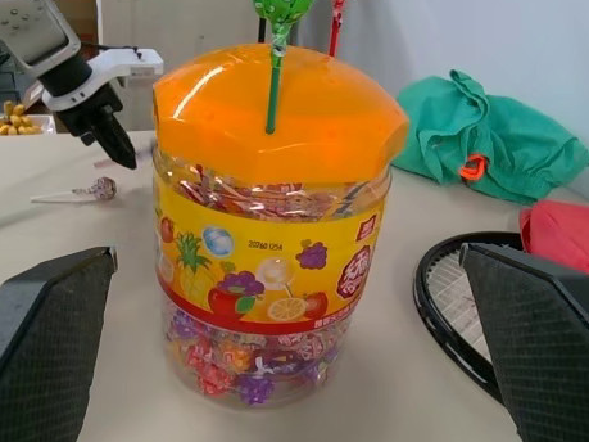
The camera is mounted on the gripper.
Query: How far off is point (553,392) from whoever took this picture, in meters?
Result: 0.075 meters
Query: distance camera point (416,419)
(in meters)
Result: 0.345 meters
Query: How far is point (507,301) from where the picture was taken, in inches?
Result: 3.5 inches
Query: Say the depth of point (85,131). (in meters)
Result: 0.499 meters
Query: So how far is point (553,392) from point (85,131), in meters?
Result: 0.506 meters
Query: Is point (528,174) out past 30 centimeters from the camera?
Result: yes
